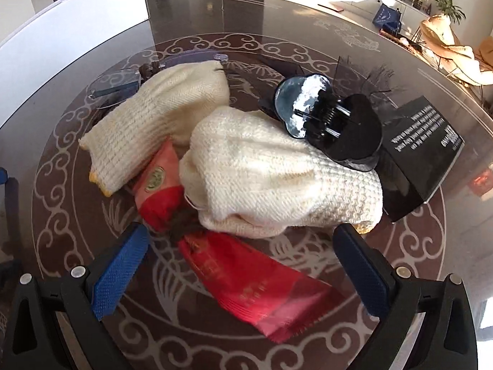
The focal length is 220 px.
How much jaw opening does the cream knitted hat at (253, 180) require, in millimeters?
43

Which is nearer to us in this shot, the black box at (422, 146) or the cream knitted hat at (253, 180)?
cream knitted hat

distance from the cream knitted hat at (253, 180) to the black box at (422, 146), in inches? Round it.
5

